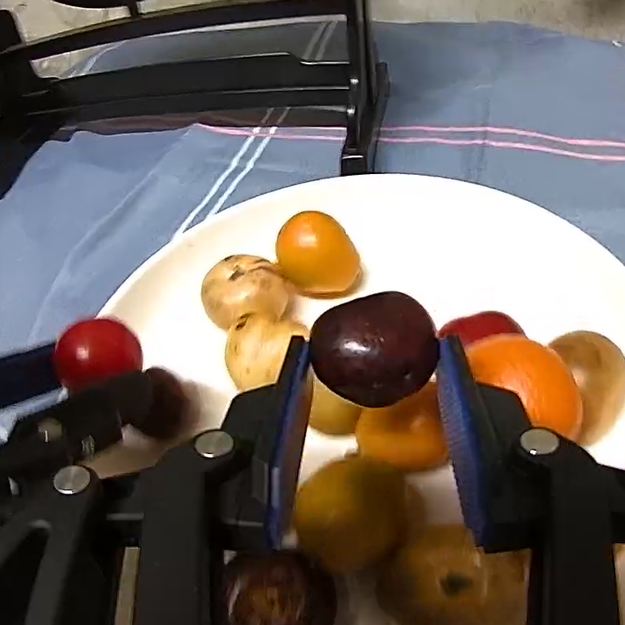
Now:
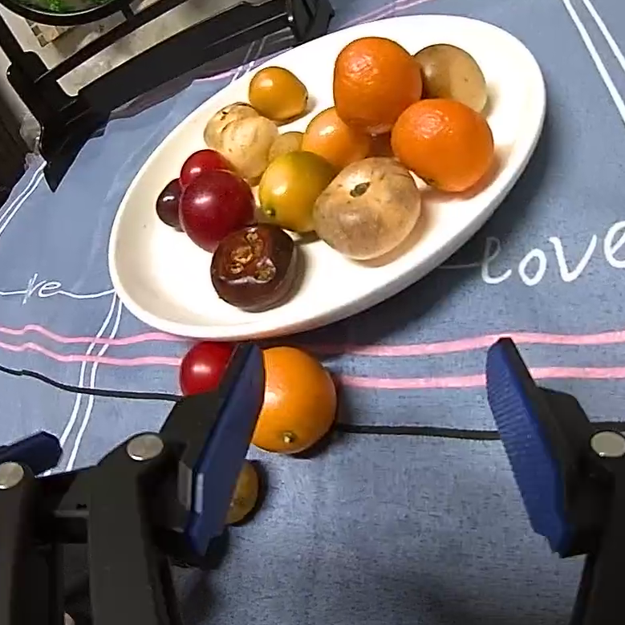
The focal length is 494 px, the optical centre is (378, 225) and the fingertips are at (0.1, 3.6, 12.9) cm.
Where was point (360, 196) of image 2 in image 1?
[456, 596]
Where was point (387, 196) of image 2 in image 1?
[494, 610]
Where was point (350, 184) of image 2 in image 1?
[442, 569]
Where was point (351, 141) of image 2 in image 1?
[437, 453]
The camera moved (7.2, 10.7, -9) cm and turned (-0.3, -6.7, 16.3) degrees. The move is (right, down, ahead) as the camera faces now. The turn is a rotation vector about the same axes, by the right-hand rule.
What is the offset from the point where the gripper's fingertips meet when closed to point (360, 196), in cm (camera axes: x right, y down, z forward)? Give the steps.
Same point in image 1: (456, 596)
Lens distortion: too large to triangulate
Depth by eye ≈ 19.8 cm
Right of the camera = (x - centre x) * depth / focal length = (360 - 378) * 19.8 / 494 = -0.7 cm
Down from the camera = (y - centre y) * depth / focal length = (196 - 225) * 19.8 / 494 = -1.2 cm
From the fingertips = (right, down, depth) - fingertips = (-0.7, -1.2, 19.8) - (0.1, 3.6, 12.9) = (-0.8, -4.8, 6.9) cm
Between the fingers? no
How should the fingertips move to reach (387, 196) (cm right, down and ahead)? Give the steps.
Same point in image 1: (494, 610)
Lens distortion: too large to triangulate
Depth by eye ≈ 19.3 cm
Right of the camera = (x - centre x) * depth / focal length = (387 - 378) * 19.3 / 494 = 0.4 cm
Down from the camera = (y - centre y) * depth / focal length = (196 - 225) * 19.3 / 494 = -1.1 cm
From the fingertips = (right, down, depth) - fingertips = (0.4, -1.1, 19.3) - (0.1, 3.6, 12.9) = (0.3, -4.7, 6.4) cm
Between the fingers? no
